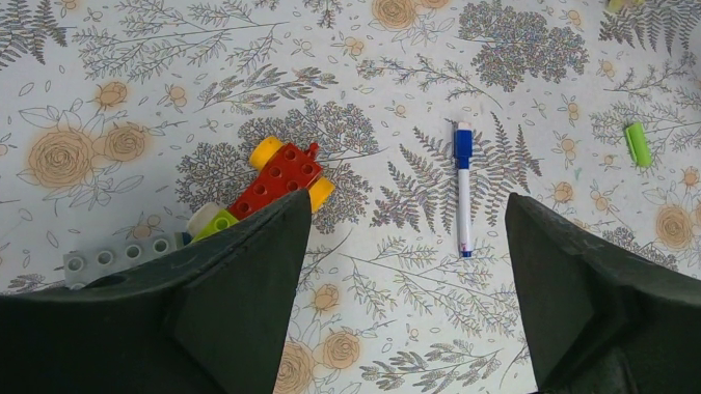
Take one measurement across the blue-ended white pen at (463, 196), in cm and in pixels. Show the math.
Physical size ~ 11.0 cm
Opposite edges: (463, 122), (463, 256)
Size in the image = 256 - 122 = 134 px
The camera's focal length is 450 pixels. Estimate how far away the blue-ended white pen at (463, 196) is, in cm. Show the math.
Depth = focal length * physical size / size in the image = 450 * 11.0 / 134 = 36.9 cm
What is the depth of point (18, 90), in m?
0.317
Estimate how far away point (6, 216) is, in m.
0.300
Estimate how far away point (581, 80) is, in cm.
42.2
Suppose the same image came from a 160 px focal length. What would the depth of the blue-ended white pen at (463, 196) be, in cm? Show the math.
Depth = focal length * physical size / size in the image = 160 * 11.0 / 134 = 13.1 cm
